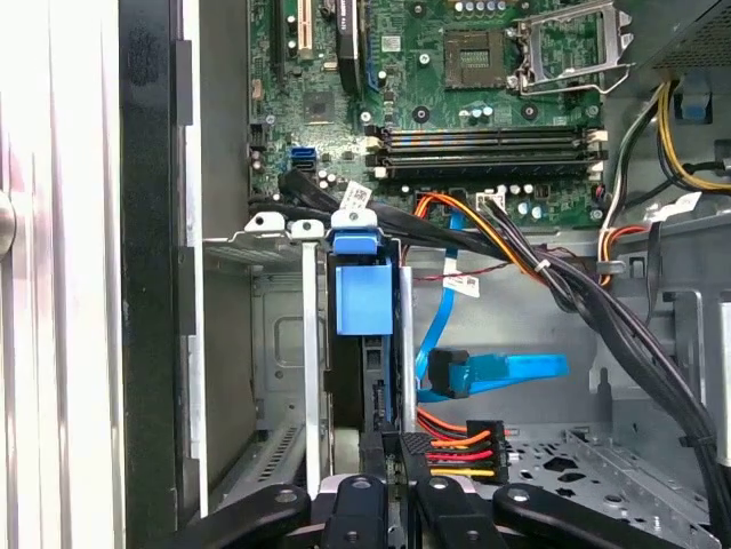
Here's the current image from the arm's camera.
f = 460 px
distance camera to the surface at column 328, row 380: 179 mm
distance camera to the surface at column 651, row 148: 322 mm
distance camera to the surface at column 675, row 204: 244 mm
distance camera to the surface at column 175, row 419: 160 mm
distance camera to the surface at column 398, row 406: 186 mm
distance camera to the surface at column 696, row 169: 321 mm
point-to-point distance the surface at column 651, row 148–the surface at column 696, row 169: 35 mm
